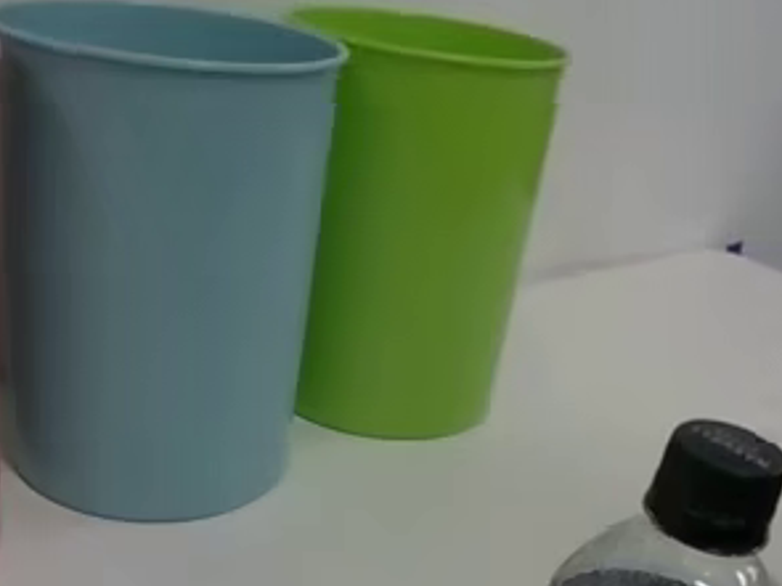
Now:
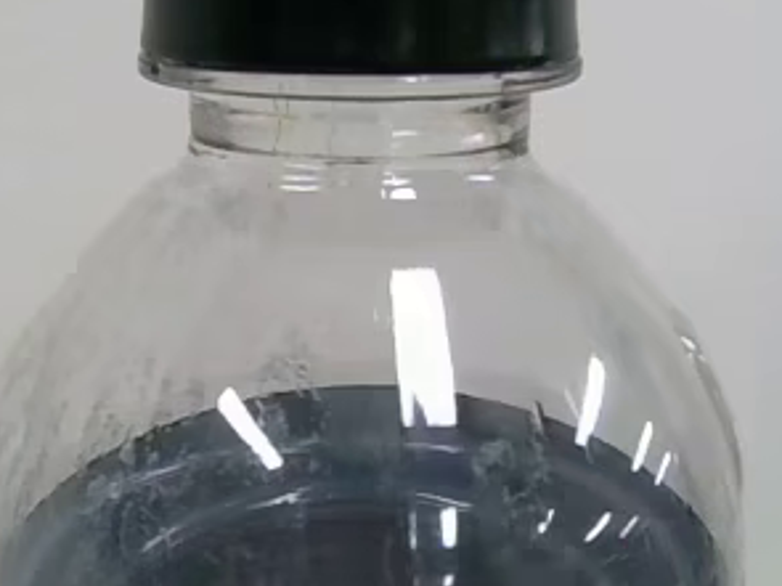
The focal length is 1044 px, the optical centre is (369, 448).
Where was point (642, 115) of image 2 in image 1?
out of view
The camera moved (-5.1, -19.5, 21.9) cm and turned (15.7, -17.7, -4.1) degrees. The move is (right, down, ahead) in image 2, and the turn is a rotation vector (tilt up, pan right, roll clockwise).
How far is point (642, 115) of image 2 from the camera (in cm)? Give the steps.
In image 1: out of view, so can't triangulate
Estimated depth ~ 32.0 cm
